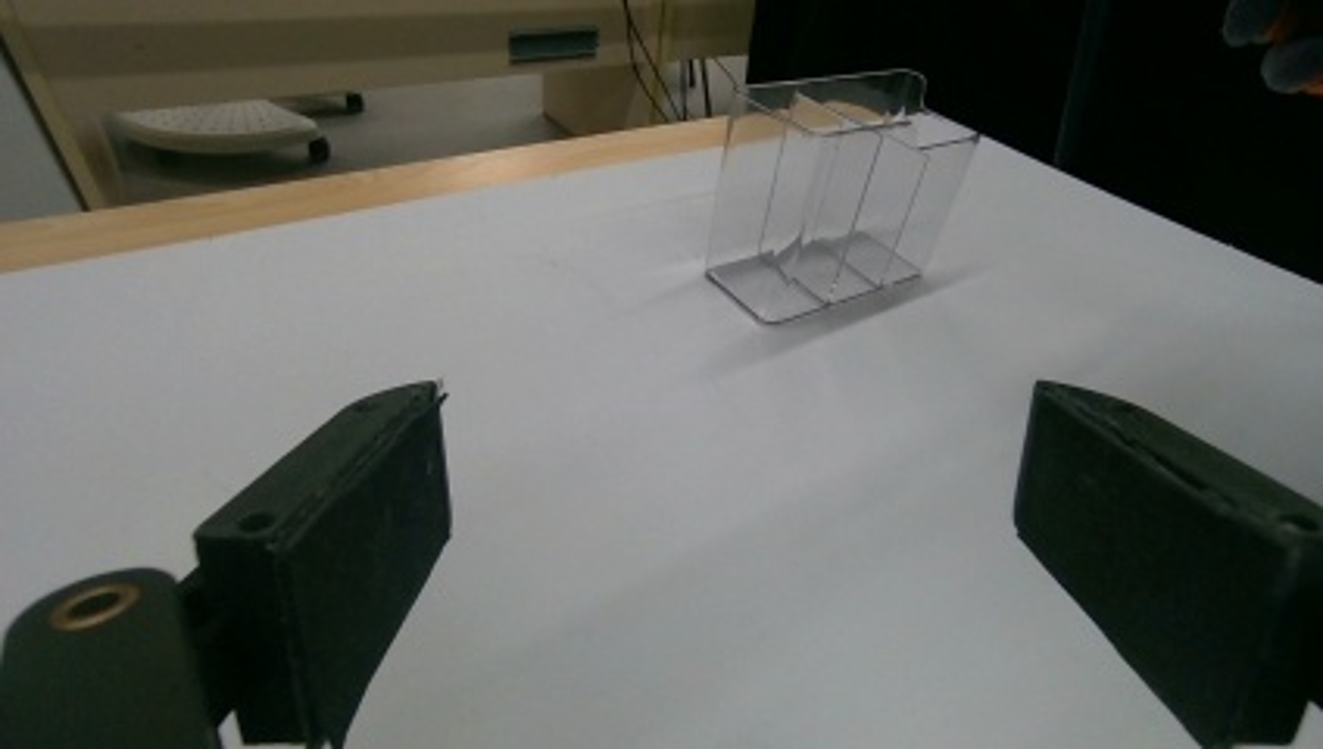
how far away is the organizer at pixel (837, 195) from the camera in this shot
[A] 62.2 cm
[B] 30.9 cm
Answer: B
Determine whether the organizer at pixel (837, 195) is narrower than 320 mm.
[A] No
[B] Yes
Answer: B
